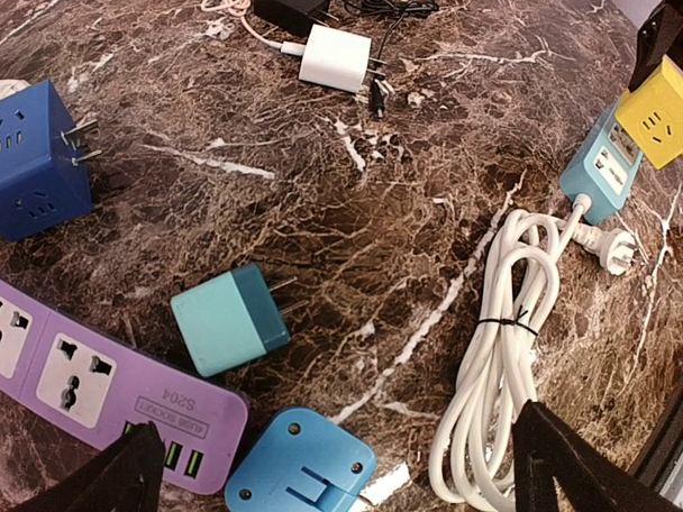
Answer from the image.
Once the picture is given a quarter turn to the left, is the purple power strip located at column 65, row 366 positioned lower or higher than the light blue adapter located at column 302, row 466?
Lower

Which direction, left or right, must x grow across the image so that the dark blue cube socket located at column 15, row 157 gets a smaller x than the white charger located at column 334, row 57?
Right

Turn the image a quarter turn counterclockwise. Which of the dark blue cube socket located at column 15, row 157 or the white charger located at column 334, row 57 would then be further left?
The white charger

A robot computes the horizontal offset from the dark blue cube socket located at column 15, row 157 to the light blue adapter located at column 302, row 466 in image pixels, with x increasing rightward. Is that offset positive or negative?
Positive

Coming at the teal charger located at column 226, row 320 from the side opposite the gripper: is that from the right or left in the image?
Left

If you crop this photo a little at a time from the top edge, which of the white charger located at column 334, row 57 or the teal charger located at column 226, row 320 gets cut off first?
The white charger

